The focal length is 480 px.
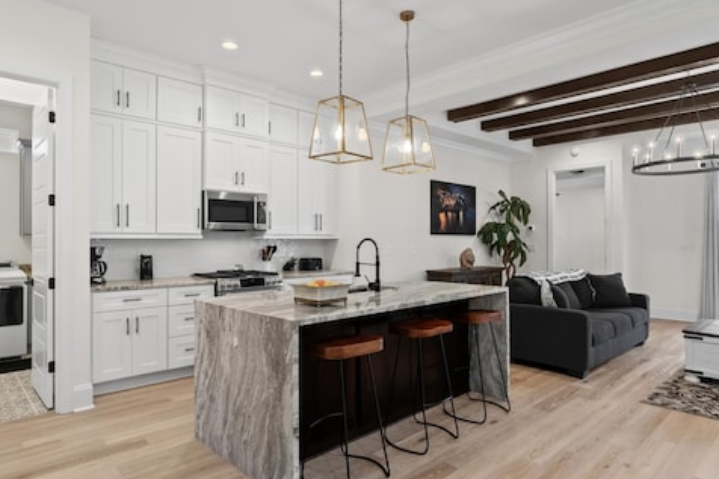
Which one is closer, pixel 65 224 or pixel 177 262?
pixel 65 224

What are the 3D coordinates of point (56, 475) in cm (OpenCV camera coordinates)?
(-164, 128, 259)

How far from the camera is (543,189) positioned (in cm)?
830

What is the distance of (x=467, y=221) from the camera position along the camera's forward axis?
7670 mm

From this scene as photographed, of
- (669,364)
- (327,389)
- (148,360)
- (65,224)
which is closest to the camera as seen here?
(327,389)

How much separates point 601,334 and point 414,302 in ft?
8.50

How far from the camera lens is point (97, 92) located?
160 inches

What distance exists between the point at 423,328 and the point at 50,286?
2.73 metres

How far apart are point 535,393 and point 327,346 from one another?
2.31 metres

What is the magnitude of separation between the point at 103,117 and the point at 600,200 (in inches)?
314

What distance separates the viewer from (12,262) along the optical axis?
219 inches

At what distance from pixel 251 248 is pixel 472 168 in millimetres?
4038

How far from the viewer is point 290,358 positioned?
90.4 inches

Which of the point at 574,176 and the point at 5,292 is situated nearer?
the point at 5,292

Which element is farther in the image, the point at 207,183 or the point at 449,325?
the point at 207,183

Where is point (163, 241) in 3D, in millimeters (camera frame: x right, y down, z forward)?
(-1957, 15, 4801)

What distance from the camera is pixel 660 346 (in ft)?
18.5

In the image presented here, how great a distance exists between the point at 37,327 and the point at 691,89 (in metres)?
6.50

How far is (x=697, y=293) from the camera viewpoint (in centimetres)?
714

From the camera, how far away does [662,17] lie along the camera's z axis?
11.5ft

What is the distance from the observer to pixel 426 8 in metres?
3.61

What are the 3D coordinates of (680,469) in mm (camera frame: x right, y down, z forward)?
(1785, 1278, 2716)

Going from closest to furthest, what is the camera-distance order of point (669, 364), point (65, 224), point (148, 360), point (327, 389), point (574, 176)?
point (327, 389) → point (65, 224) → point (148, 360) → point (669, 364) → point (574, 176)
